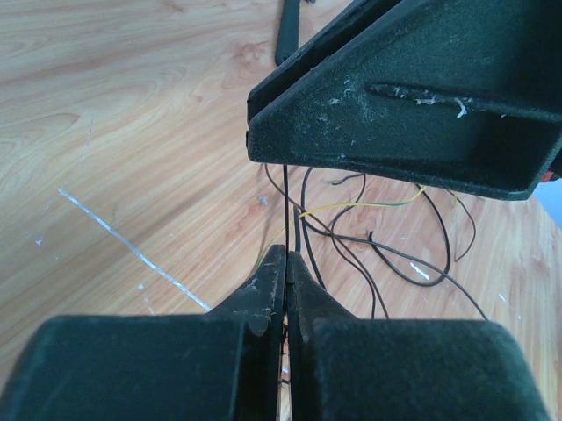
As for the point at column 523, row 271 and the point at column 352, row 302, the farther away is the point at column 523, row 271.
The camera is separated from the point at column 40, row 268 by 0.163 m.
The distance between the lens and the point at column 315, row 130 is 0.093 m.
